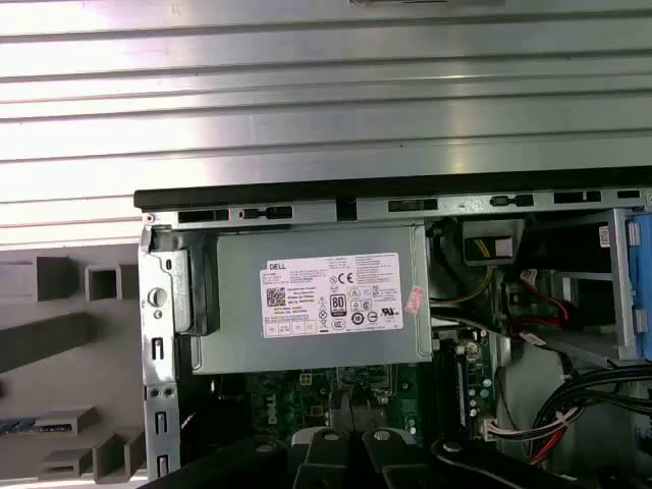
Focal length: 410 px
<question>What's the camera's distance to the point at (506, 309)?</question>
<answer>Roughly 0.305 metres from the viewpoint.</answer>
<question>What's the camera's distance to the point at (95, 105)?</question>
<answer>Roughly 0.385 metres from the viewpoint.</answer>
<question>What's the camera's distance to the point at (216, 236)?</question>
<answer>Roughly 0.223 metres from the viewpoint.</answer>
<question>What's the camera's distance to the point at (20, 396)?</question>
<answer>Roughly 0.368 metres from the viewpoint.</answer>
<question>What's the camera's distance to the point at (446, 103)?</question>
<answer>Roughly 0.390 metres from the viewpoint.</answer>
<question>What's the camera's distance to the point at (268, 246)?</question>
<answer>Roughly 0.224 metres from the viewpoint.</answer>
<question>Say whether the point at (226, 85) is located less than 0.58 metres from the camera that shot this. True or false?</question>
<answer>true</answer>
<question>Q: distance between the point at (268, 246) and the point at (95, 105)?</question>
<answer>Looks like 0.284 metres.</answer>
